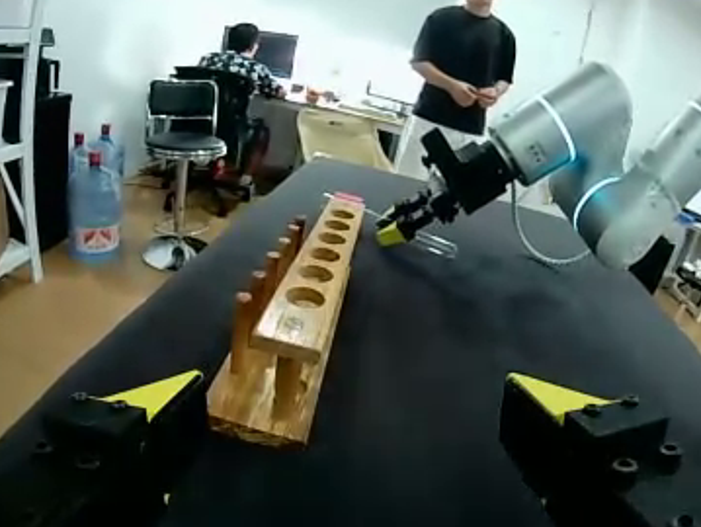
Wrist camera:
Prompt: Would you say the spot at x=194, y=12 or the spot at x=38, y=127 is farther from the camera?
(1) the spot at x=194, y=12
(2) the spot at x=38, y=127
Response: (1)

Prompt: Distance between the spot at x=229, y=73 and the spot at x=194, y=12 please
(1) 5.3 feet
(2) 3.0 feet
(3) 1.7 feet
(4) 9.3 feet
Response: (2)

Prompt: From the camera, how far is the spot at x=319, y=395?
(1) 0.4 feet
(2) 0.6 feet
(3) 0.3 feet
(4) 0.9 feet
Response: (4)

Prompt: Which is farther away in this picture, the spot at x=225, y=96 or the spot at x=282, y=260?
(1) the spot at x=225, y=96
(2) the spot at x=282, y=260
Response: (1)

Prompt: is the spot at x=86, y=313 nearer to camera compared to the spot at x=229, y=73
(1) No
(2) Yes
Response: (2)

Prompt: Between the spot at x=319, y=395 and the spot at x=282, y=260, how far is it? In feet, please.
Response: 0.3 feet.

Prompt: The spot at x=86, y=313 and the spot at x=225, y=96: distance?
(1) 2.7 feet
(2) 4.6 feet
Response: (2)

